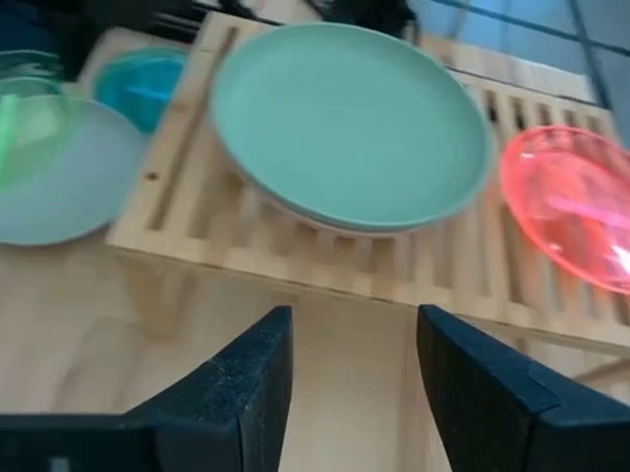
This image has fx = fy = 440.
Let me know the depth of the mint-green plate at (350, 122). 28.5 centimetres.
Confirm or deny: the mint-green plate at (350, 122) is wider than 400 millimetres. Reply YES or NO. NO.
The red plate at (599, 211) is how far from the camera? 33.4 centimetres.
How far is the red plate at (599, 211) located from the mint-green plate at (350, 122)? 20.8 centimetres.
